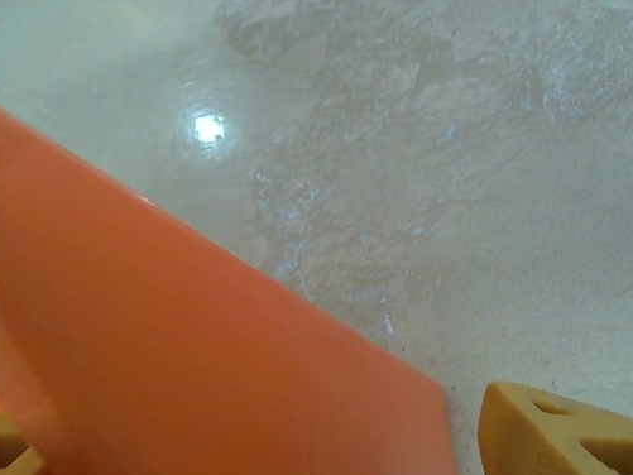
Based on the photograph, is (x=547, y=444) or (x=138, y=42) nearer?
(x=547, y=444)

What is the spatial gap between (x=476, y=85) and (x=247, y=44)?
153mm

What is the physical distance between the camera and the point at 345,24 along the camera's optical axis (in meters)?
0.293

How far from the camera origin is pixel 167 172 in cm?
31.8

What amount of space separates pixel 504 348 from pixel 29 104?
1.323 ft

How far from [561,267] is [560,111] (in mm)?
73

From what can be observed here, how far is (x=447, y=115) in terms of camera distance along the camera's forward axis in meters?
0.251

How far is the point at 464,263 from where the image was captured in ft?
0.746

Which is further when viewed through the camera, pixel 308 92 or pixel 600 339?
pixel 308 92

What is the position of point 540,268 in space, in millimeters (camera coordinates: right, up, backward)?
(96, -13, -214)

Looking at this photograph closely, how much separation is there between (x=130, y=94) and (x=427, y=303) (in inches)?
10.26

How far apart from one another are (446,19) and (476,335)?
16.7 centimetres

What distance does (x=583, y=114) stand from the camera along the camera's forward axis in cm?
22.4

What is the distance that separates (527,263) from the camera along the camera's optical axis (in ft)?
0.710

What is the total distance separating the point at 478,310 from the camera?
0.219m

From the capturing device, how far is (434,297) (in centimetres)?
22.9

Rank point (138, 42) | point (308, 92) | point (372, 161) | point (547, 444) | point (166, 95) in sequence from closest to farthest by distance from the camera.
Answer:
point (547, 444)
point (372, 161)
point (308, 92)
point (166, 95)
point (138, 42)

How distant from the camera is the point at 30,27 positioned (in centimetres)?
43.8

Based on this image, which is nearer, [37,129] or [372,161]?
[372,161]

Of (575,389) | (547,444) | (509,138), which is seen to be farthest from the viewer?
(509,138)

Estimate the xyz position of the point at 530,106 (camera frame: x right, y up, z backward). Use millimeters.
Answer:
(101, 62, -235)

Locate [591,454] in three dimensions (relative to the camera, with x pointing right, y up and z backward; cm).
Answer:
(4.0, -3.1, -7.2)

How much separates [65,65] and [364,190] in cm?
29.5
